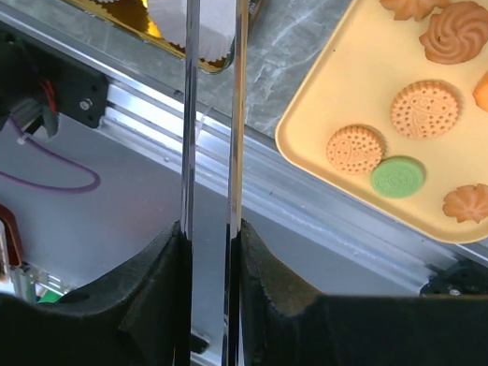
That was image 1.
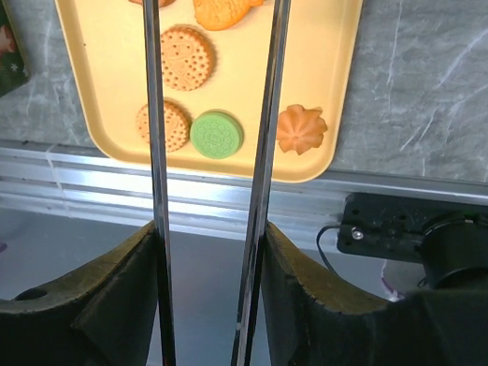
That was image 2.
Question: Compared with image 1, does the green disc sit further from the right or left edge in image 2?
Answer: right

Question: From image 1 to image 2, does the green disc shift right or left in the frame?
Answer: left

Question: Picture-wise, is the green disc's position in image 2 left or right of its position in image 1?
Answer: left

